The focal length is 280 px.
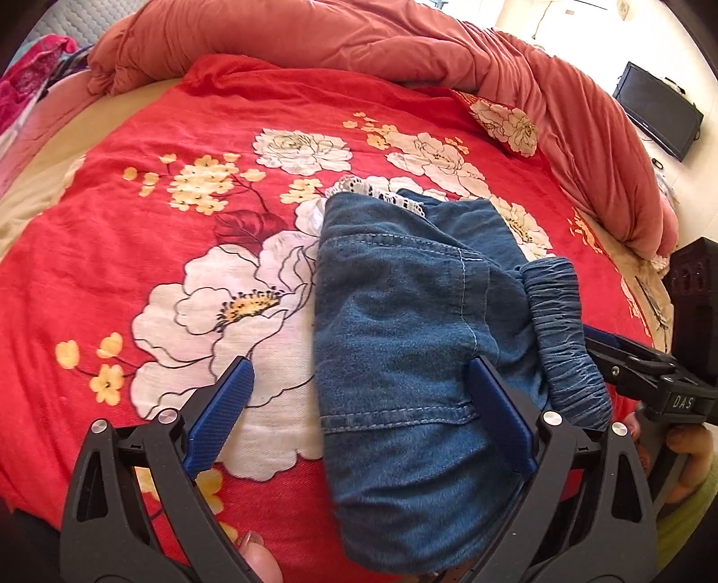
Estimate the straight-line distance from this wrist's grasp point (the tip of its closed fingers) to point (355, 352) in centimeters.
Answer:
2.6

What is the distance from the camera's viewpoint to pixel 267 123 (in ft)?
0.953

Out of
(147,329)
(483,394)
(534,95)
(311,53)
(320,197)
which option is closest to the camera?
(483,394)

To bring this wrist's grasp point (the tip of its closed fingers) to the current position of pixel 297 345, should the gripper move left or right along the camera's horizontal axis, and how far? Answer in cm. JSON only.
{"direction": "left", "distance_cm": 2.9}

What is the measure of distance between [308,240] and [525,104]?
64.5 cm

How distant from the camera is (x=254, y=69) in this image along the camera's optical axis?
35.7 cm

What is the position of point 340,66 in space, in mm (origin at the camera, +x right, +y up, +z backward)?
(-33, 419, -403)

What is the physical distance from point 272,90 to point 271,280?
1.264 ft

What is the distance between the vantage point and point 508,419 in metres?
0.073

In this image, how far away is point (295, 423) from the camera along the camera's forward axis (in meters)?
0.106

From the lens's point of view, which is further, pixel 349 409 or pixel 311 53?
pixel 311 53

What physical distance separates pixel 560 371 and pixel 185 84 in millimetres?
613

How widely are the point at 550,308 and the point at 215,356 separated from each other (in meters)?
0.163

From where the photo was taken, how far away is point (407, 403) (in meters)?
0.093

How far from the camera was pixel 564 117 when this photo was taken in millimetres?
426

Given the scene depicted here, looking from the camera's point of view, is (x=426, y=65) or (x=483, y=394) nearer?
(x=483, y=394)

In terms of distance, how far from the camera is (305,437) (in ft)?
0.339

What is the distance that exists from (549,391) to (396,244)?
0.106 metres

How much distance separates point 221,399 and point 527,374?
13.0 cm

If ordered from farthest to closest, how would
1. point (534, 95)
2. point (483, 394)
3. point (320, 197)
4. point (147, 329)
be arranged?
1. point (534, 95)
2. point (320, 197)
3. point (147, 329)
4. point (483, 394)

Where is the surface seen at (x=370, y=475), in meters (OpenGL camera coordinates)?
(0.004, -0.064, -0.079)

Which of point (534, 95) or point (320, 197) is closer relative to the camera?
point (320, 197)

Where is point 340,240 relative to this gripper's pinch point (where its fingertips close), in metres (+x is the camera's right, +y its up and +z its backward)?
(-0.009, 0.059, -0.012)

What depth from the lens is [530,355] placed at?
11.1 cm

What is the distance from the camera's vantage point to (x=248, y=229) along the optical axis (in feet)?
0.586

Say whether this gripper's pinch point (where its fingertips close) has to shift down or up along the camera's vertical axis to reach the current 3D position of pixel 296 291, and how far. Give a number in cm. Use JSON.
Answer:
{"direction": "up", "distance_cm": 3.2}

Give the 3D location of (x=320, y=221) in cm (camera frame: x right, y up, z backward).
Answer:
(-2.8, 4.8, -19.9)
